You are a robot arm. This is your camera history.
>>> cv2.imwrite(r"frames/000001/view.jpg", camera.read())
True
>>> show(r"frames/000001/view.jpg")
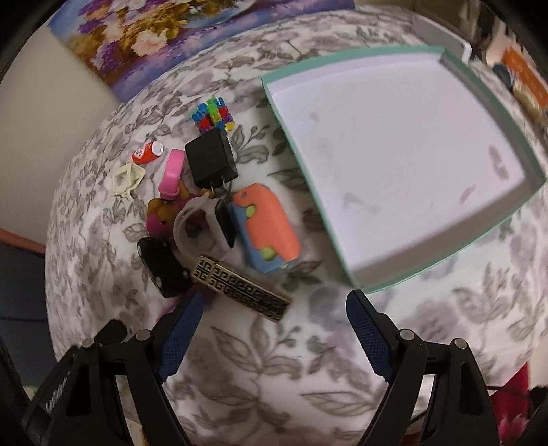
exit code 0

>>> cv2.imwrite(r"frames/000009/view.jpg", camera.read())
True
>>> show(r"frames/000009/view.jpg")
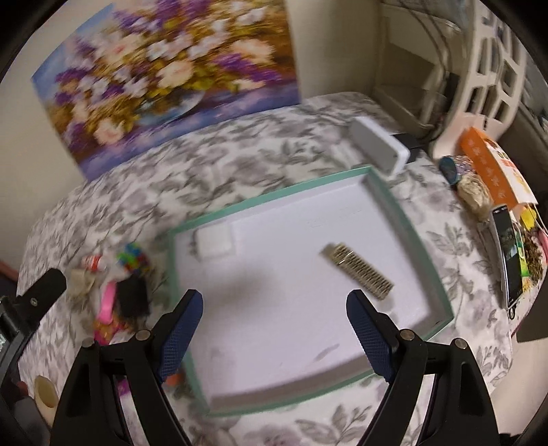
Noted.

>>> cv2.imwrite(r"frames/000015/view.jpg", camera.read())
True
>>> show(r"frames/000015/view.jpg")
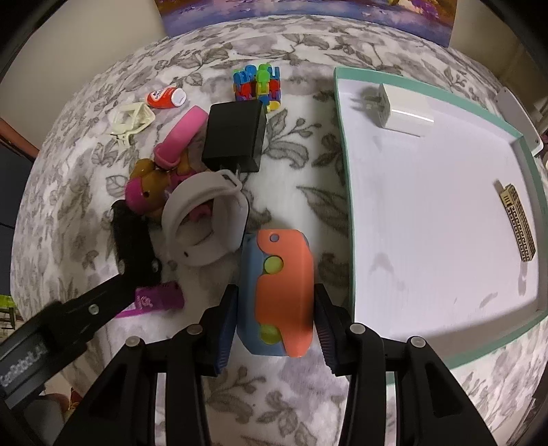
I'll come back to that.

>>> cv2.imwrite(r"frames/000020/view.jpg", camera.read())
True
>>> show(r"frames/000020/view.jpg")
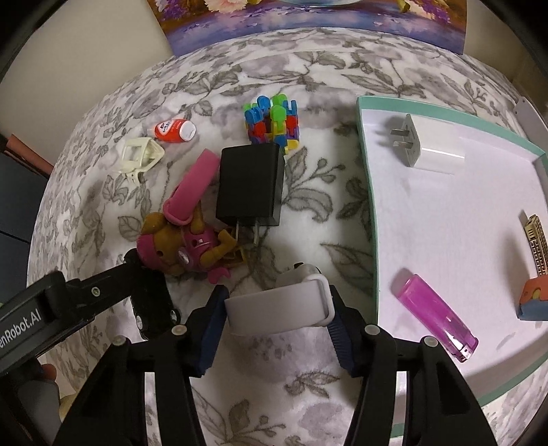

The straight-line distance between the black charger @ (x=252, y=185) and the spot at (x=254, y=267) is 5.3 cm.
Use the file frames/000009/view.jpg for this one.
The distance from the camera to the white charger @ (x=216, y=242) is 23.5 cm.
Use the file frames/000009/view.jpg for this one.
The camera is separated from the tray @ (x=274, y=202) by 26.8 cm.
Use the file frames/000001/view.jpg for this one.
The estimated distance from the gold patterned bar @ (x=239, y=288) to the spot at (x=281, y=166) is 11.1 cm.
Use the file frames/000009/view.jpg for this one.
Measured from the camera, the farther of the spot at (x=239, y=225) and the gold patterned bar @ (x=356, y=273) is the spot at (x=239, y=225).
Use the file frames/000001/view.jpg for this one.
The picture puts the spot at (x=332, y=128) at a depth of 17.5 cm.
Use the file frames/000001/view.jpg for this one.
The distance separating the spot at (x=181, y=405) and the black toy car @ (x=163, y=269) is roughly 15.9 cm.
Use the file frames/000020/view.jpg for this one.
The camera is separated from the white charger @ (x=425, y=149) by 10.4 cm.
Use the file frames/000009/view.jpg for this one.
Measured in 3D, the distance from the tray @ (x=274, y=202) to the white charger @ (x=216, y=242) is 9.0 cm.
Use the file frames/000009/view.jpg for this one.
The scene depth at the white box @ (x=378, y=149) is 27.7 cm.
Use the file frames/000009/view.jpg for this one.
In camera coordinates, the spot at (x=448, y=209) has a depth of 24.8 cm.
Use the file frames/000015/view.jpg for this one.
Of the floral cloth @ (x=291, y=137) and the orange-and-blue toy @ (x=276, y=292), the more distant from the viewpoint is the floral cloth.
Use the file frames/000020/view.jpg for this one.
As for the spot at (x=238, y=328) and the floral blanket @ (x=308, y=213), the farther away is the floral blanket @ (x=308, y=213).
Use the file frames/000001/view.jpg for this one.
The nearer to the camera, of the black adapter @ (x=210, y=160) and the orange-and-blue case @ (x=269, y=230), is the orange-and-blue case.
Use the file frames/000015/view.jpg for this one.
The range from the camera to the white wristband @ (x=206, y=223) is 14.6 cm.
